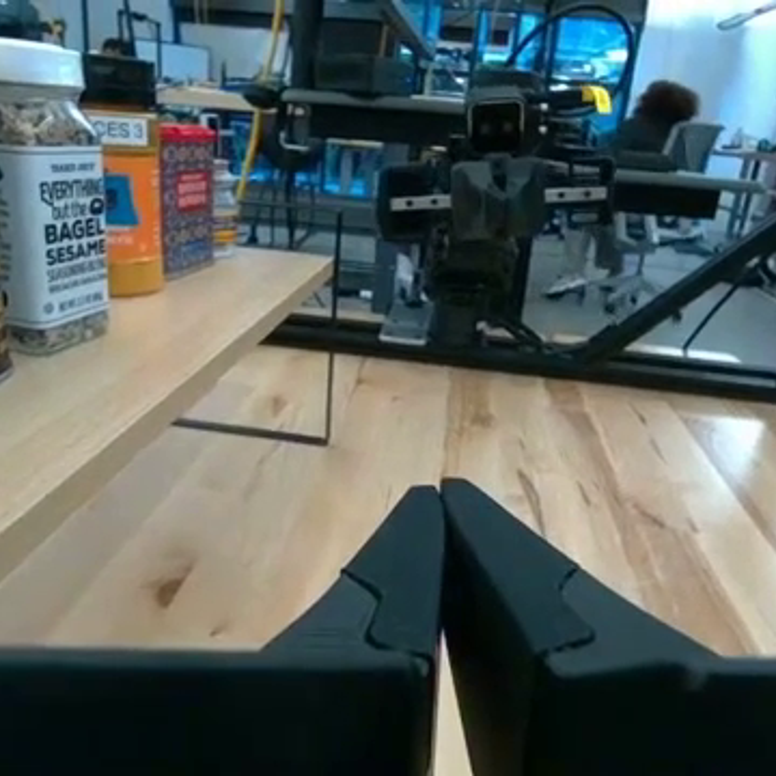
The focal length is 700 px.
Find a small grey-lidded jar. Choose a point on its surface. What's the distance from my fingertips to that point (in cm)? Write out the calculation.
Where the fingertips would meet: at (445, 517), depth: about 11.0 cm
Small grey-lidded jar: at (37, 128), depth: about 23.5 cm
Ahead = object depth - fingertip depth = 23.5 - 11.0 = 12.5 cm
Right of the fingertips: about -12.6 cm
Down from the fingertips: about -11.0 cm
Total distance = sqrt(ahead^2 + right^2 + down^2) = sqrt(12.5^2 + (-12.6)^2 + (-11.0)^2) = 20.9 cm
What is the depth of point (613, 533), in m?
0.461
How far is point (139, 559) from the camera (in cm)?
39.3
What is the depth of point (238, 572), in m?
0.390
